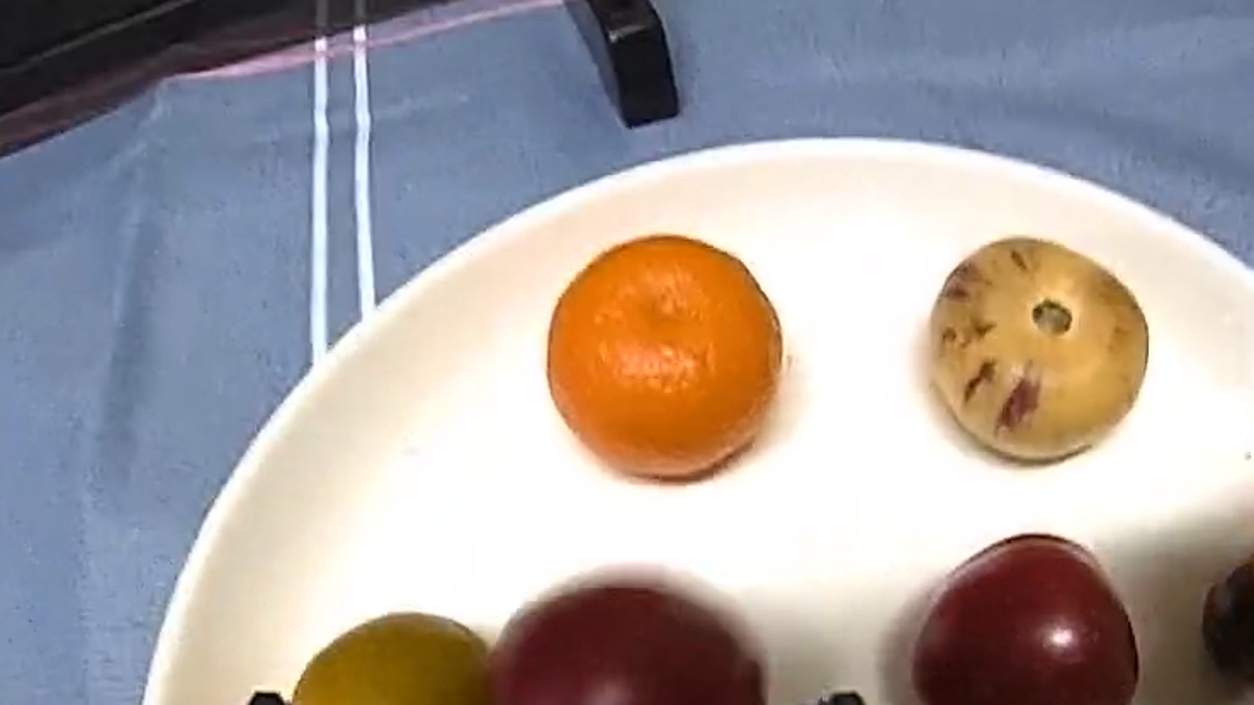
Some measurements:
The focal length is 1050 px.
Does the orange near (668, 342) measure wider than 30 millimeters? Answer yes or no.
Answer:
yes
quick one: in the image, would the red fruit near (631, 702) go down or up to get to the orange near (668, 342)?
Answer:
up
